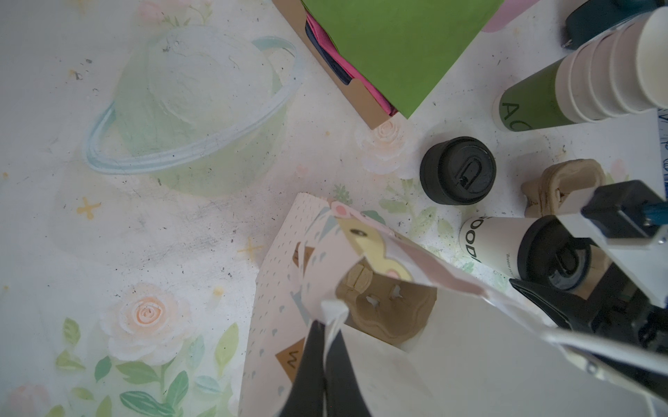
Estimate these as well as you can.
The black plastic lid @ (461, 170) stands 5 centimeters high.
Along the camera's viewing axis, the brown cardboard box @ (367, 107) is 30 centimeters out.
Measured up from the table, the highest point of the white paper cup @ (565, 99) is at 11 centimeters.
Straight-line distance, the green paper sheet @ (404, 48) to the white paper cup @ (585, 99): 21 centimeters.
